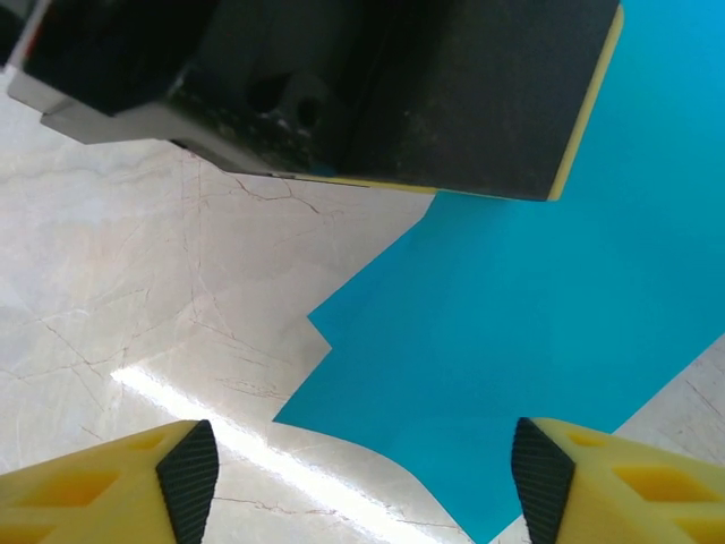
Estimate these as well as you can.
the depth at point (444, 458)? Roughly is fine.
Around 6 inches
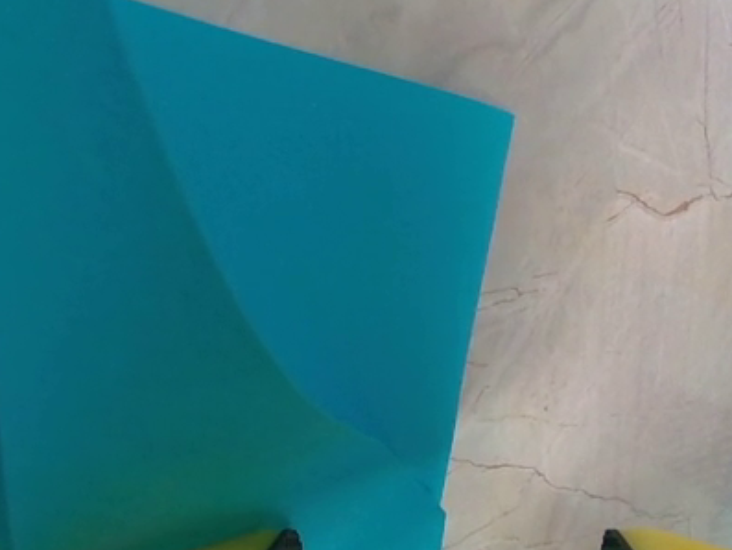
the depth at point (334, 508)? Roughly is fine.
Around 4 inches
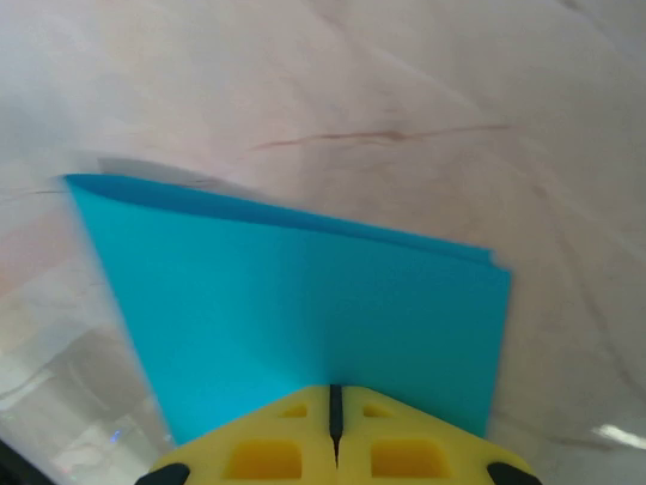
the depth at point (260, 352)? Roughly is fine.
Around 4 inches
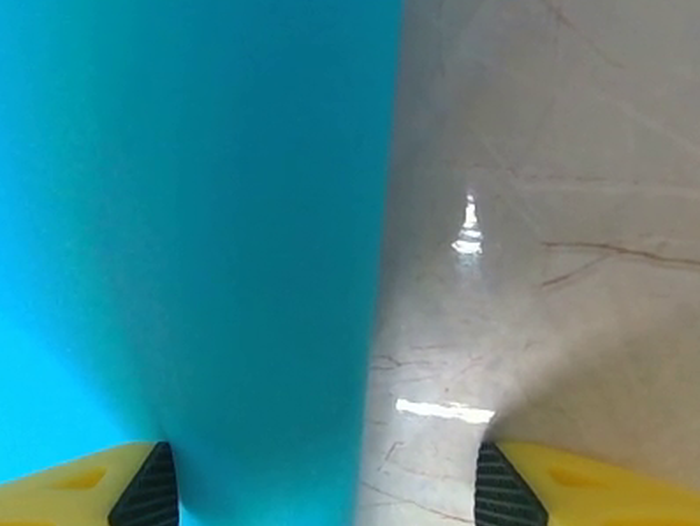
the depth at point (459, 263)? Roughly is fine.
Around 3 inches
